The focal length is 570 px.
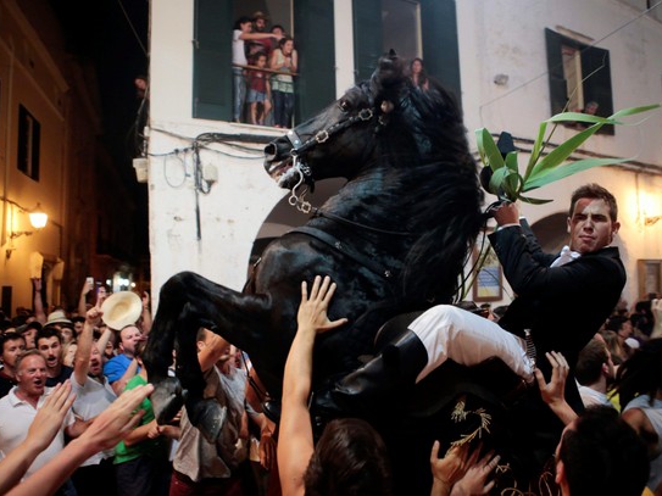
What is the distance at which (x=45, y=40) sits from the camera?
1371cm

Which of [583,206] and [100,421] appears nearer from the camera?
[100,421]

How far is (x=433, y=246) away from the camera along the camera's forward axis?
2.53 m

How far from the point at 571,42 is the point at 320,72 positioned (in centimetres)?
583

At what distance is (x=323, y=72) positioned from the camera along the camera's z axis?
8.70 m

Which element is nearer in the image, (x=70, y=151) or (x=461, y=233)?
(x=461, y=233)

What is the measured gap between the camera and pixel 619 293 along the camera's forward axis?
2436 mm

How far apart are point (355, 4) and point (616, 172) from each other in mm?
6665

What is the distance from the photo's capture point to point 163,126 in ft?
25.5

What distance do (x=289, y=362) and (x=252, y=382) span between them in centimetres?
80

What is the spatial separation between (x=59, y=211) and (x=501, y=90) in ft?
37.7

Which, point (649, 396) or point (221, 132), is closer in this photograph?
point (649, 396)

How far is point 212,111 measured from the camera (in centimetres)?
802

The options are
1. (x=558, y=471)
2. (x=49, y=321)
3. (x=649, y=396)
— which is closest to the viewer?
(x=558, y=471)

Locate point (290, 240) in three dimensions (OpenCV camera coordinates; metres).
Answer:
(-0.18, -0.03, 2.51)

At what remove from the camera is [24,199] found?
40.1 feet

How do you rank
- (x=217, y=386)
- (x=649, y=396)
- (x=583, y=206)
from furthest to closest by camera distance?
(x=217, y=386) → (x=649, y=396) → (x=583, y=206)

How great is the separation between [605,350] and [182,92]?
636cm

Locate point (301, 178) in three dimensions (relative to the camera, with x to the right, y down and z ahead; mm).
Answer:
(-136, -324, 2651)

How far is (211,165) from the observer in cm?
793

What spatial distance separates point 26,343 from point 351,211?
4152 mm

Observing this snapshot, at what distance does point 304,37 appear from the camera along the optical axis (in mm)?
8694

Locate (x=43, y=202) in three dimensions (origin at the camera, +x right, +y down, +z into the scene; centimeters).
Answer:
(-685, -107, 1361)
